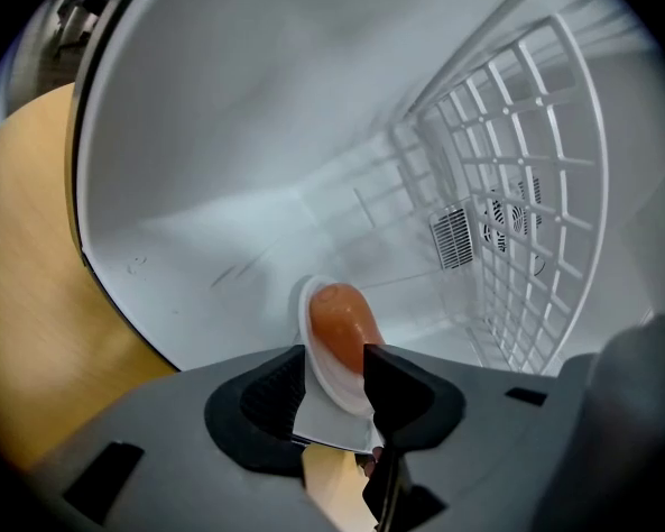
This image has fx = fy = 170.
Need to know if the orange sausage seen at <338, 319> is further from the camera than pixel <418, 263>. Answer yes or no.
No
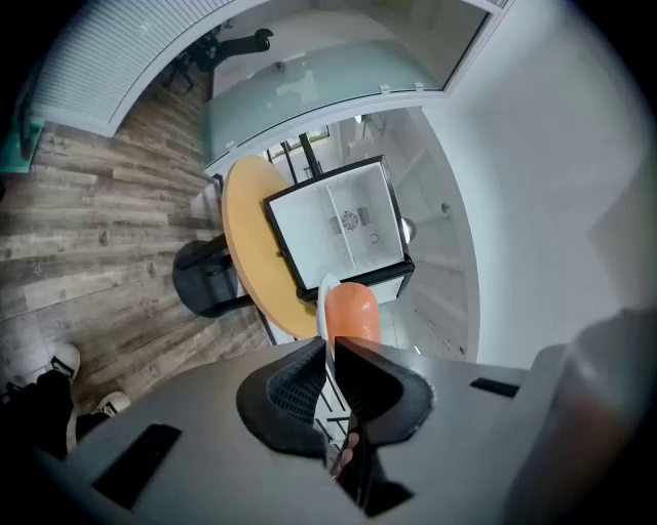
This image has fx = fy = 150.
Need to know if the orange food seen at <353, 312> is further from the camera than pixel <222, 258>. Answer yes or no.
No
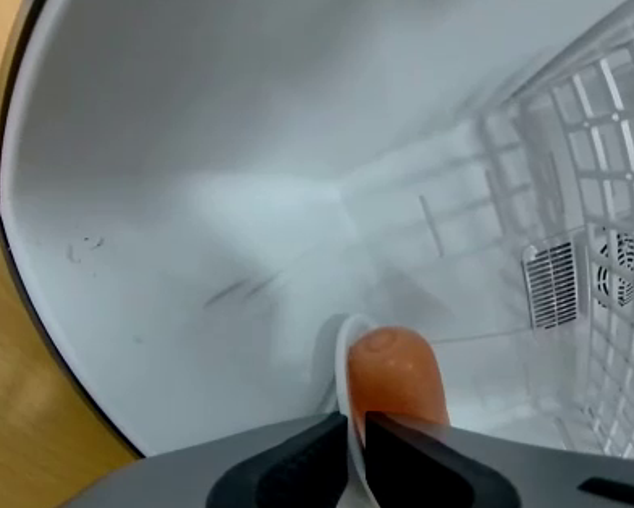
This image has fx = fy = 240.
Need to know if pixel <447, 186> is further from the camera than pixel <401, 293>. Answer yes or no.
No
